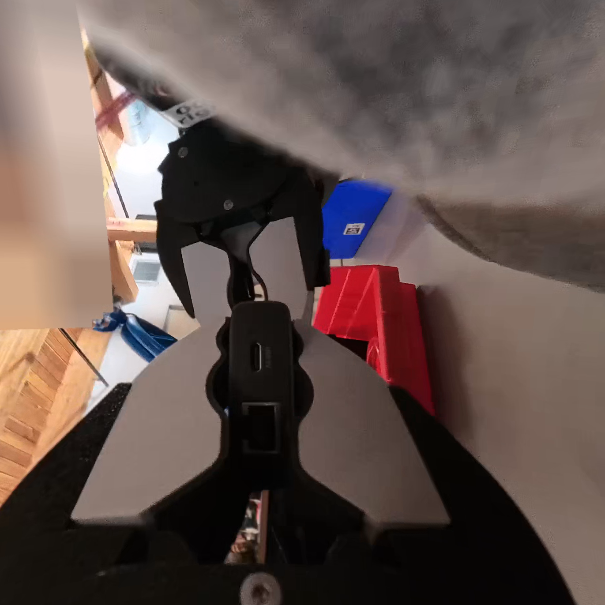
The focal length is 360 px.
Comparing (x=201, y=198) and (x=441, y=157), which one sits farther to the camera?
(x=201, y=198)

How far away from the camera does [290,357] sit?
10.1 centimetres

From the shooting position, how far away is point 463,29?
0.143ft

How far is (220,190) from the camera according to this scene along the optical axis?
0.197m

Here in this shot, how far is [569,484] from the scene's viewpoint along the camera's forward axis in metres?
0.196

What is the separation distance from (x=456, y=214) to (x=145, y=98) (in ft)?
0.429

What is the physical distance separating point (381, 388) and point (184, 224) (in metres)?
0.151

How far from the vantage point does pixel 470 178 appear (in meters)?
0.073

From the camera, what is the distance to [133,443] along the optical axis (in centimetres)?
6.9

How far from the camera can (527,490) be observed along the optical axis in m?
0.222

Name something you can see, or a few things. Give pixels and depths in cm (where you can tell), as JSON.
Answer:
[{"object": "red bin", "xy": [374, 319]}, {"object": "small black adapter box", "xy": [259, 370], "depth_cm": 9.9}, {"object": "grey sleeve", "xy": [383, 39], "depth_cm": 4.6}, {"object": "white table", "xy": [520, 475], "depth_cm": 23.0}, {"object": "blue bin", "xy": [355, 218], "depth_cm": 64.1}]

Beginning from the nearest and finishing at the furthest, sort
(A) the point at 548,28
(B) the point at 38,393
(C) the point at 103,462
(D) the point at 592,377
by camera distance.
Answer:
1. (A) the point at 548,28
2. (C) the point at 103,462
3. (D) the point at 592,377
4. (B) the point at 38,393

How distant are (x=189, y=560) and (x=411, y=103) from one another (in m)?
0.073

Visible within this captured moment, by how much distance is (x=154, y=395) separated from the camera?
8.3 centimetres

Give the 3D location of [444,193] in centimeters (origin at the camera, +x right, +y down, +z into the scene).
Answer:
(3.2, -2.4, 9.2)

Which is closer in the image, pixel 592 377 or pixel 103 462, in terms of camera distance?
pixel 103 462

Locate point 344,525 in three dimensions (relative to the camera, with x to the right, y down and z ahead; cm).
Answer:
(0.8, 4.2, 6.3)

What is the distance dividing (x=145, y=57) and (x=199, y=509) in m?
0.102
